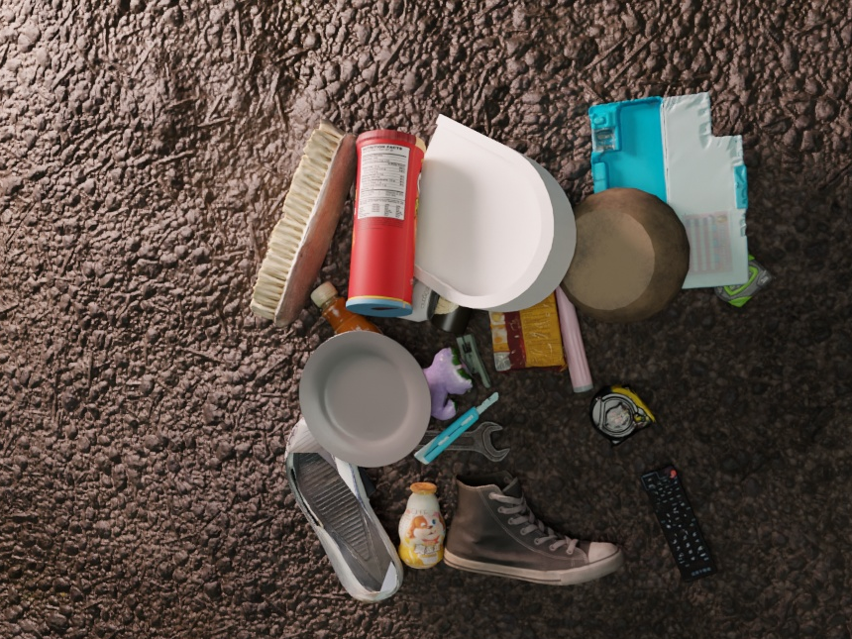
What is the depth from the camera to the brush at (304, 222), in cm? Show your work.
Edges: (341, 129), (268, 319)
Real span across the line of sight ≈ 26.1 cm
Apparent span = sqrt((341 - 268)^2 + (319 - 129)^2) = 204 px
Focal length ≈ 910 px
Distance from the camera = focal length * real span / apparent span = 910 * 26.1 / 204 = 116.4 cm
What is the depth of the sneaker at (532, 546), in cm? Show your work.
Edges: (448, 528), (623, 557)
Real span across the line of sight ≈ 22.8 cm
Apparent span = sqrt((623 - 448)^2 + (557 - 528)^2) = 177 px
Distance from the camera = focal length * real span / apparent span = 910 * 22.8 / 177 = 117.2 cm
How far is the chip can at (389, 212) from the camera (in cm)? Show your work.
Edges: (392, 129), (380, 316)
Real span across the line of sight ≈ 23.0 cm
Apparent span = sqrt((392 - 380)^2 + (316 - 129)^2) = 187 px
Distance from the camera = focal length * real span / apparent span = 910 * 23.0 / 187 = 111.9 cm
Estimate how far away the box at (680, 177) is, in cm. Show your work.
Edges: (688, 94), (688, 289)
Real span across the line of sight ≈ 23.0 cm
Apparent span = 289 - 94 = 195 px
Distance from the camera = focal length * real span / apparent span = 910 * 23.0 / 195 = 107.3 cm
